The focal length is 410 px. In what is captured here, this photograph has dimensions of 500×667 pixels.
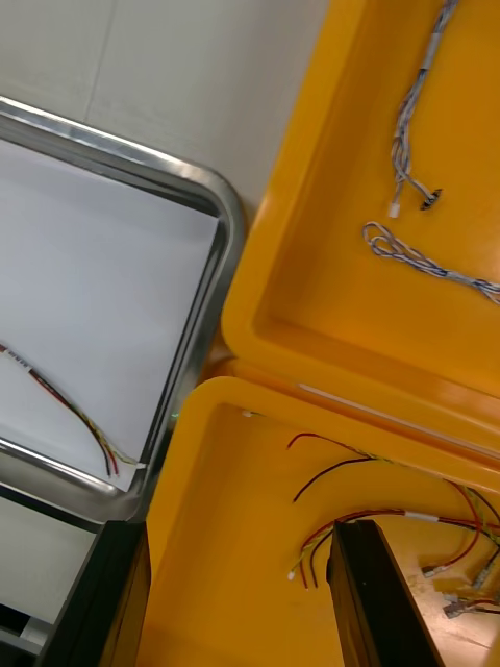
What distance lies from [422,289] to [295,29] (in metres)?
0.18

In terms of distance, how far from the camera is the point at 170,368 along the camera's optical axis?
290mm

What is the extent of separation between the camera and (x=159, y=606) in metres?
0.33

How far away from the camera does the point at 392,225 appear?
25.8 centimetres

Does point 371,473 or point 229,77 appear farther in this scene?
point 371,473

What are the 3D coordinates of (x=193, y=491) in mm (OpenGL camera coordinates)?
(-36, -118, -307)

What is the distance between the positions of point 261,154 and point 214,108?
1.63 inches

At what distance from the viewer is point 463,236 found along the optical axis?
255 millimetres

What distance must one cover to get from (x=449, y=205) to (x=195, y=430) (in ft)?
0.67

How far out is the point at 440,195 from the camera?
9.90 inches

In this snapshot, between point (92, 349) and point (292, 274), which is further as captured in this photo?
point (92, 349)

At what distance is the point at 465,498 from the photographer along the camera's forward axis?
286mm

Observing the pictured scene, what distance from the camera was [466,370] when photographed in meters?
0.27

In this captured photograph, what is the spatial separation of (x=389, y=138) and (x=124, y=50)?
0.17 m

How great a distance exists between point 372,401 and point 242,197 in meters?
0.15

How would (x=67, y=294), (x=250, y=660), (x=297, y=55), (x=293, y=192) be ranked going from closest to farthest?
(x=293, y=192) < (x=297, y=55) < (x=67, y=294) < (x=250, y=660)

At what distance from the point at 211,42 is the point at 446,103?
14.7 cm

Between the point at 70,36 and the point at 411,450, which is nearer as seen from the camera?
the point at 411,450

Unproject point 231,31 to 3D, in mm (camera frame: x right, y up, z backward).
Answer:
(-6, 184, -248)

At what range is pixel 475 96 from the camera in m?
0.24

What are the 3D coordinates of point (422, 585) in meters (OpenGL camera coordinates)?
(0.134, -0.186, -0.301)

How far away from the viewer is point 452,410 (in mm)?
215

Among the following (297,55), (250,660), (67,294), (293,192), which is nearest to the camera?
(293,192)
